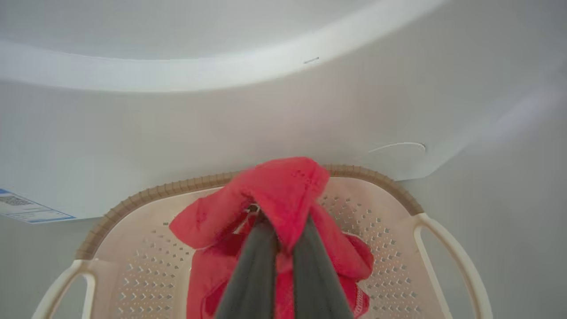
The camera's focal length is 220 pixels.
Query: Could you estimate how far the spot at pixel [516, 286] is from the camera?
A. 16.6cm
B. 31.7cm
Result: B. 31.7cm
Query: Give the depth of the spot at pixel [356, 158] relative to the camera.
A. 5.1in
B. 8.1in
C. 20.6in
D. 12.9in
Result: D. 12.9in
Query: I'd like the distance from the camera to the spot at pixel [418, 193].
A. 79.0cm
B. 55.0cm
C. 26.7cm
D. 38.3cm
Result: D. 38.3cm
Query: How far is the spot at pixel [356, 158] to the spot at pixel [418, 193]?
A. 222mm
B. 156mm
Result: B. 156mm
